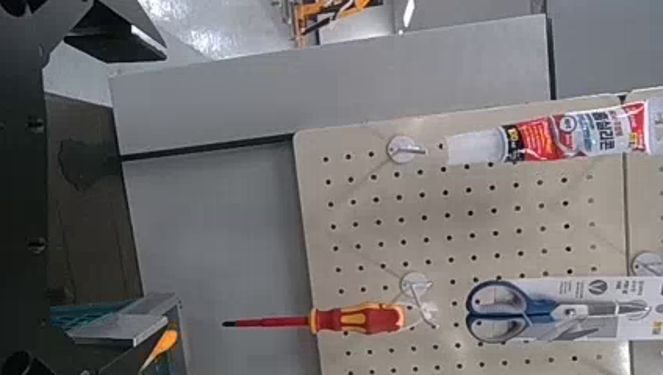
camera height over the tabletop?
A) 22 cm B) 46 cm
B
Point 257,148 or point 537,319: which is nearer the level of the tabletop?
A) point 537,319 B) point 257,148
B
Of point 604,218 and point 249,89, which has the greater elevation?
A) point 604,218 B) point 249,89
A
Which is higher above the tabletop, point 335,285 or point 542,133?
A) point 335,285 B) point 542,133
B
